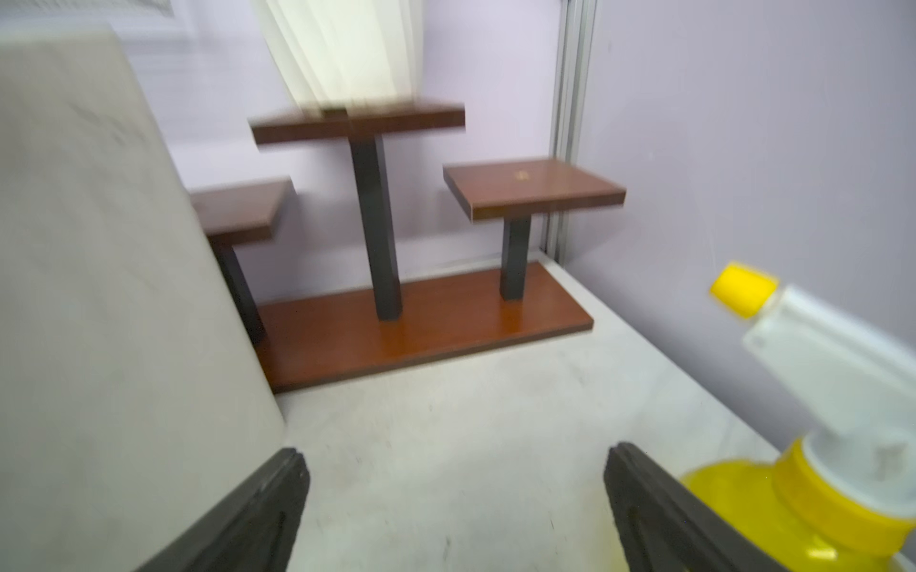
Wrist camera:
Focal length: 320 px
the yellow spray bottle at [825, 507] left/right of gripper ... Right.
